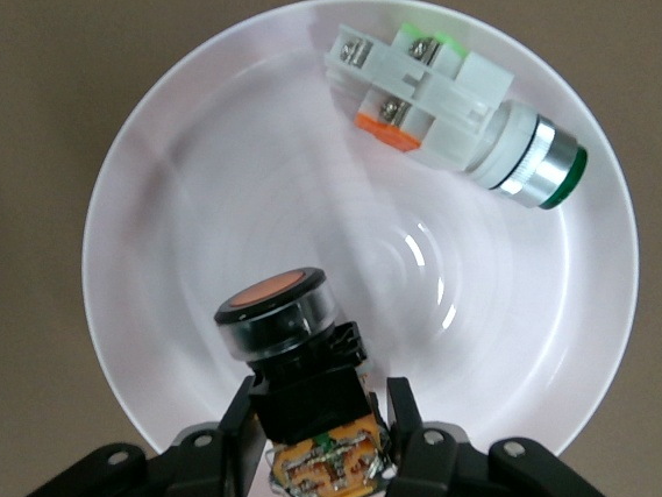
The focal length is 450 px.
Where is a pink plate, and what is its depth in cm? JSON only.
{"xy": [191, 186], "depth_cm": 15.6}
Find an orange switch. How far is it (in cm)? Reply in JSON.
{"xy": [286, 343], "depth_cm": 12.4}
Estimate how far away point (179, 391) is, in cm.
16.6
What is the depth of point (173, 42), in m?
0.152
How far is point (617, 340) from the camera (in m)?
0.152
